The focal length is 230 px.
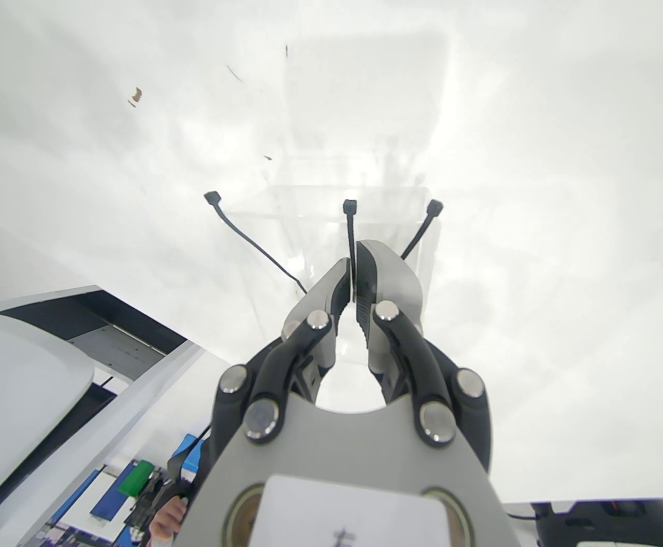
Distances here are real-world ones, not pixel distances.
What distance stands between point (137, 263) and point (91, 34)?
155mm

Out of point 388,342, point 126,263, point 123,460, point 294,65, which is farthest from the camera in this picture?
point 123,460

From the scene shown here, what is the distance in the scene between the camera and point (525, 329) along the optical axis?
5.87 inches

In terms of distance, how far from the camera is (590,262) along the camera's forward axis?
0.12 m

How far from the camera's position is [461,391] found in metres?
0.07

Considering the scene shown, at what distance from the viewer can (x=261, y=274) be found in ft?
0.57

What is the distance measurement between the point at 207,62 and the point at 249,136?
1.31 inches

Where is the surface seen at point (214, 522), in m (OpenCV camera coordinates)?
(-0.026, 0.051, 0.044)

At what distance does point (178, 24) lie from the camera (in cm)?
10.3

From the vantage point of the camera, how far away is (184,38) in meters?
0.10

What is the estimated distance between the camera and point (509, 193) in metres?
0.11

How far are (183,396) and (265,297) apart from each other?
3074 millimetres

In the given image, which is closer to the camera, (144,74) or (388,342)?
(388,342)

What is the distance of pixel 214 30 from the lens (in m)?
0.10

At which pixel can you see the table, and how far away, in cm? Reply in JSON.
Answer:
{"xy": [518, 155], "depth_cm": 10.2}

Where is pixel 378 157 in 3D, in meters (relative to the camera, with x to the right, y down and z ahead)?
(0.014, -0.049, 0.114)

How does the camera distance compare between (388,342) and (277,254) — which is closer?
(388,342)

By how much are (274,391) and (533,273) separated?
14.2 centimetres
